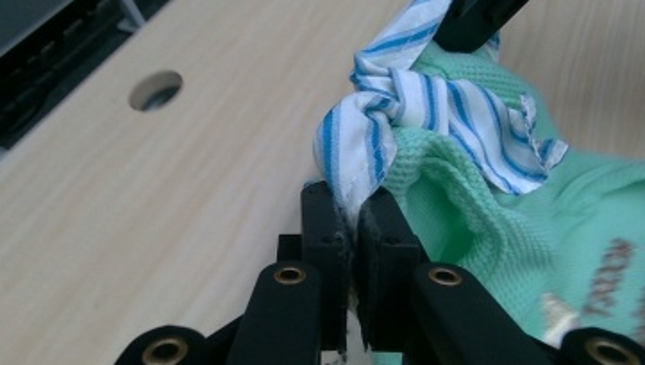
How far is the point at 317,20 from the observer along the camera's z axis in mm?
343

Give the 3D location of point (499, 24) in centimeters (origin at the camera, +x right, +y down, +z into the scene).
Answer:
(6.4, -5.7, 14.3)

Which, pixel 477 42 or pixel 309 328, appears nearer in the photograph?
pixel 309 328

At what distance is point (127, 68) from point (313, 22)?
178mm

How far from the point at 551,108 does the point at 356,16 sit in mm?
173

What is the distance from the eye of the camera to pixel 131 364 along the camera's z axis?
54 mm

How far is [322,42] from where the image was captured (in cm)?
32.5

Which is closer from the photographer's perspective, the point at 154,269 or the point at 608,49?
the point at 154,269

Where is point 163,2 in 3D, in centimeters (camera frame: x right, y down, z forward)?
(-72.6, -81.9, 175.0)

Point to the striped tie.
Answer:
(429, 101)

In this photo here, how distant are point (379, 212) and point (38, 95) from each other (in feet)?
6.21

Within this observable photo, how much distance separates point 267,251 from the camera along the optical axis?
8.86 inches

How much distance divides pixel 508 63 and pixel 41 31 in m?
2.00

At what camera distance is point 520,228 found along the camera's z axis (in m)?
0.11

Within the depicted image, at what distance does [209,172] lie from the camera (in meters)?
0.27

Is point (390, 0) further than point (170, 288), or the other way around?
point (390, 0)

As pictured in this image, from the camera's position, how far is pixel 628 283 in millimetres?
186

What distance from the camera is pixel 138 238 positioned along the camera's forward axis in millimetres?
246
